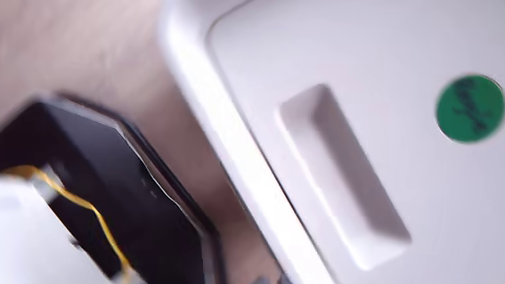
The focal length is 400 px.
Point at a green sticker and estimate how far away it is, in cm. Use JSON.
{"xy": [470, 109], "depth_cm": 21.2}
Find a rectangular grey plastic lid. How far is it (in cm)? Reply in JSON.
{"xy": [405, 228], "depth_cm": 21.8}
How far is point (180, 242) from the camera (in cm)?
23.8
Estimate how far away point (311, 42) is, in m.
0.212
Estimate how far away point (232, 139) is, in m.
0.203
